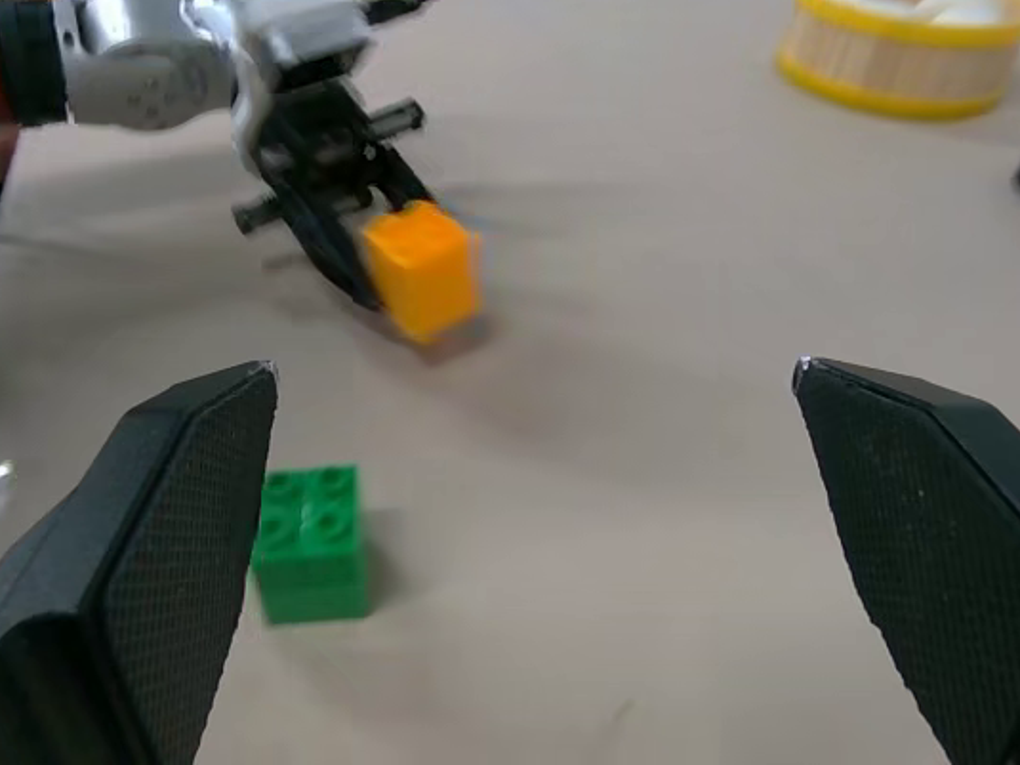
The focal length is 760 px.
**Question:** Say which is nearer to the lens: the green studded brick cube at x=307, y=563 or the orange-yellow studded cube at x=422, y=254.
**Answer:** the green studded brick cube

**Question:** Measure the width of the orange-yellow studded cube at x=422, y=254 from the image. No need to be exact. Don't use digits.
**Answer:** two inches

**Question:** how far is the orange-yellow studded cube at x=422, y=254 from the green studded brick cube at x=307, y=563 in real life
No need to be exact. Don't use digits.
**Answer:** five inches

